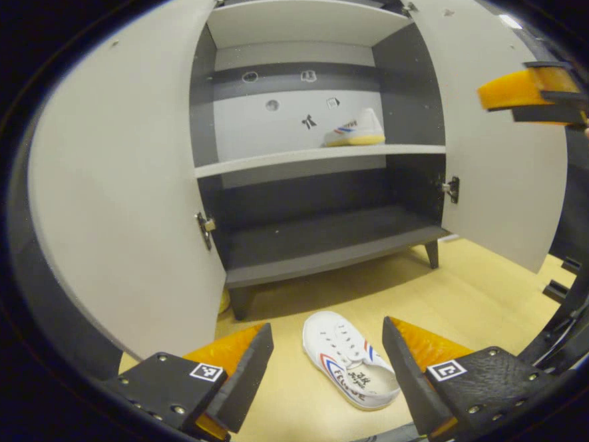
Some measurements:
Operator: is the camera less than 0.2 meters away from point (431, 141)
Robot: no
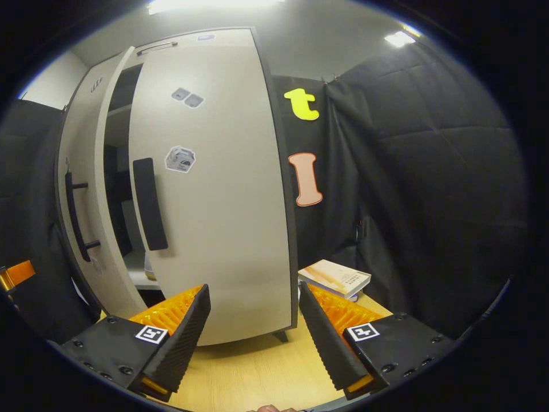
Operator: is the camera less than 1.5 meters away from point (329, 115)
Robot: yes
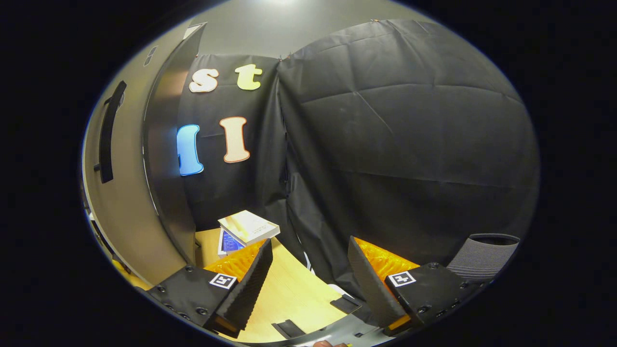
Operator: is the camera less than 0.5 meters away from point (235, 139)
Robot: no
